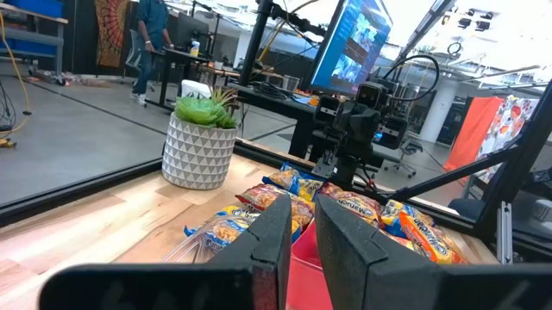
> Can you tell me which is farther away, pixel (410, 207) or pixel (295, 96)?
pixel (295, 96)
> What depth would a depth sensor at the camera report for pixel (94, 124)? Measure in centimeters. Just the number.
316.0
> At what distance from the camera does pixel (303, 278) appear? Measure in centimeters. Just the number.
30.4
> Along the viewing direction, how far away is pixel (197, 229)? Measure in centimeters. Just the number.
42.0
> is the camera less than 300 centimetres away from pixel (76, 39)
No
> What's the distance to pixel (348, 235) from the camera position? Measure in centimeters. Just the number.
7.2
